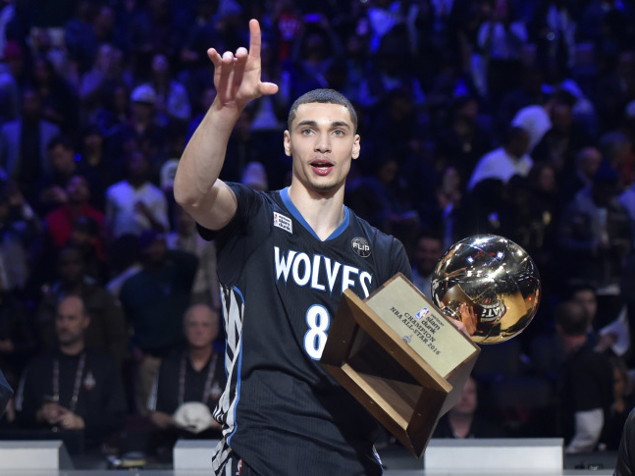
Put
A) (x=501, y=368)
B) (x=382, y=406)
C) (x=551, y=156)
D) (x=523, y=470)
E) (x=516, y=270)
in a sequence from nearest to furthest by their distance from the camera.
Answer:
(x=382, y=406)
(x=516, y=270)
(x=523, y=470)
(x=501, y=368)
(x=551, y=156)

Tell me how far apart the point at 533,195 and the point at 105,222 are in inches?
135

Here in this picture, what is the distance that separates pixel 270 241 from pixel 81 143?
21.1 feet

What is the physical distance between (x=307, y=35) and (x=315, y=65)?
0.46 metres

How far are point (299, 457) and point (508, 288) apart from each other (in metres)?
0.94

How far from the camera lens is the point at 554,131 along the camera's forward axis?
8898 mm

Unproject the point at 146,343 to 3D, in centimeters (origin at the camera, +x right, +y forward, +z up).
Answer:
(-124, 745, -76)

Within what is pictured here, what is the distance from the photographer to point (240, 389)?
3.16 meters

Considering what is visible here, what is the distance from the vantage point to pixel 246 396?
10.3ft

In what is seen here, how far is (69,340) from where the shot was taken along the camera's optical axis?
6805 mm

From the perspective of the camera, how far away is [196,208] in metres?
3.01

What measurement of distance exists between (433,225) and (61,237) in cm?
296

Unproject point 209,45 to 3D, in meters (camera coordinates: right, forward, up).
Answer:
(-1.11, 10.57, 1.98)

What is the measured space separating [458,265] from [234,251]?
2.59 ft

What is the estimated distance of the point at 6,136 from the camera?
9125 millimetres

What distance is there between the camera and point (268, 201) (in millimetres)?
3389

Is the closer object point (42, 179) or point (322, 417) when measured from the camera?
point (322, 417)

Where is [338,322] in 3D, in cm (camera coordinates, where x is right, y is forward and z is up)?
(6, 294, -24)

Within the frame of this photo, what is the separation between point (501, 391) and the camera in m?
6.46

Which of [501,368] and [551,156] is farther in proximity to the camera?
[551,156]

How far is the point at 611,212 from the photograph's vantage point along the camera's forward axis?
7.73m

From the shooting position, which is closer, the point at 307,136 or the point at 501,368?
the point at 307,136

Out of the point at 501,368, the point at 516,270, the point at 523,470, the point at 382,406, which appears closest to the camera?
the point at 382,406
